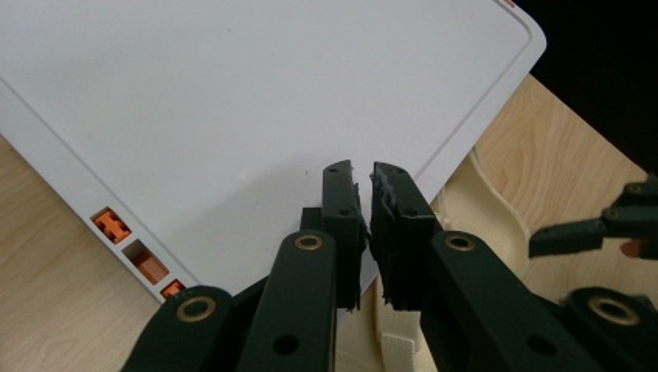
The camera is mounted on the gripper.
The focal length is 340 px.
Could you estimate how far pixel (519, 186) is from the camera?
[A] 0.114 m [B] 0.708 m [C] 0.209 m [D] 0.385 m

D

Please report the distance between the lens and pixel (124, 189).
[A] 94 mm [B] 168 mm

A

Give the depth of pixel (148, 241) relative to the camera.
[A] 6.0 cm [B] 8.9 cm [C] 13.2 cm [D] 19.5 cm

B

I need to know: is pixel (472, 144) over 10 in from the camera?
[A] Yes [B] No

B

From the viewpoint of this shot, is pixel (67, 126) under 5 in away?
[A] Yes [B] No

A

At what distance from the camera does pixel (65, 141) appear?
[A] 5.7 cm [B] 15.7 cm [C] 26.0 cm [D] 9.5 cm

D

